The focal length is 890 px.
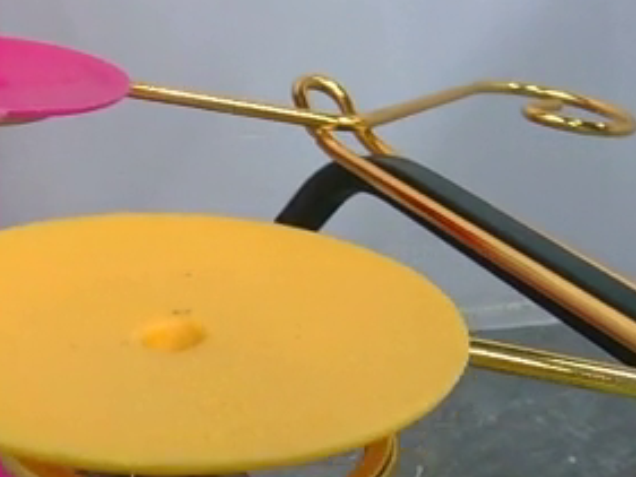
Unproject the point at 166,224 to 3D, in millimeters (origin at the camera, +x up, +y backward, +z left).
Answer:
(2, -132, 23)

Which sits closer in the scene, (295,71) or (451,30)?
(295,71)

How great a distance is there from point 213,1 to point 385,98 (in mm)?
141

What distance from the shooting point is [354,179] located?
0.231m

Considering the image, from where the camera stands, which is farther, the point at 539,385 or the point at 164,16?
the point at 539,385

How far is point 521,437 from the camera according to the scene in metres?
0.618

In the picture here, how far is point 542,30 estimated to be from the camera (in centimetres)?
65.5

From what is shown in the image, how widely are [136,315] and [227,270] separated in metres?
0.017

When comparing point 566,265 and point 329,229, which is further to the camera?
point 329,229

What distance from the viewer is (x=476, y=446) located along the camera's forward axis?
59.7 cm

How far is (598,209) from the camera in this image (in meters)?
0.768

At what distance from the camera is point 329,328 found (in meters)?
0.111

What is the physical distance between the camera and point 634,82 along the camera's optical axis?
720mm

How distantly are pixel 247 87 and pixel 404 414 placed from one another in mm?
491

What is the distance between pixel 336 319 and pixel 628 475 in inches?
21.47

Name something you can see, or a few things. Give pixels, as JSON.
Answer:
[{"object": "matte orange inverted wine glass", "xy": [166, 342]}]

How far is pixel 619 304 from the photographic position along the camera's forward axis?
6.82 inches

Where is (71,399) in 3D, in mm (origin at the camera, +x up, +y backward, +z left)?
(-17, -92, 27)
